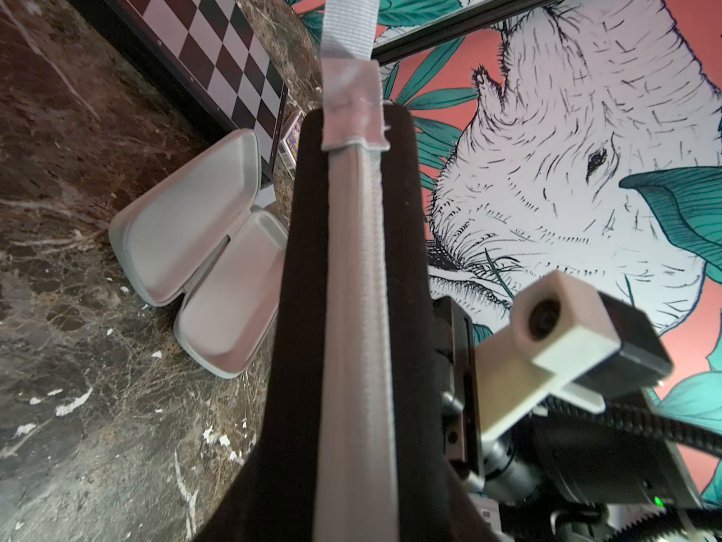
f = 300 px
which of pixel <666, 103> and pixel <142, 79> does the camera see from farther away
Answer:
pixel <666, 103>
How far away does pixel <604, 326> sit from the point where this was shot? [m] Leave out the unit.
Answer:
0.109
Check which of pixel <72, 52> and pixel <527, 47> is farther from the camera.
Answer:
pixel <527, 47>
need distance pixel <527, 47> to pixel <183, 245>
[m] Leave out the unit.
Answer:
0.735
